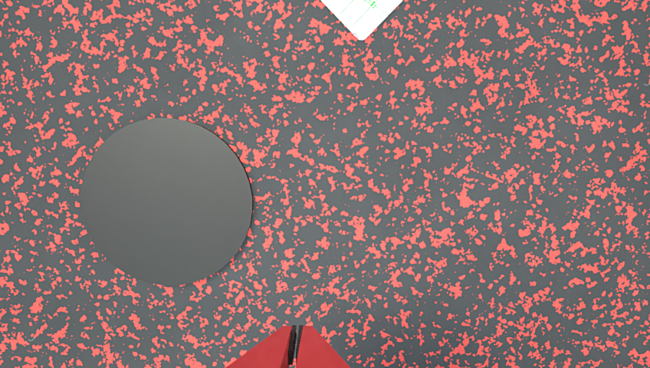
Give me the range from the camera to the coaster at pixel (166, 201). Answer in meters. 0.237
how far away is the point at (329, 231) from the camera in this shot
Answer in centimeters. 24.6
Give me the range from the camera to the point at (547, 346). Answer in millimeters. 258
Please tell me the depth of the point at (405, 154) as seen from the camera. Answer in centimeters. 24.1
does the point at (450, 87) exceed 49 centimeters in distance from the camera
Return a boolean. false
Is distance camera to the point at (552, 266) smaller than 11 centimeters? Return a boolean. false
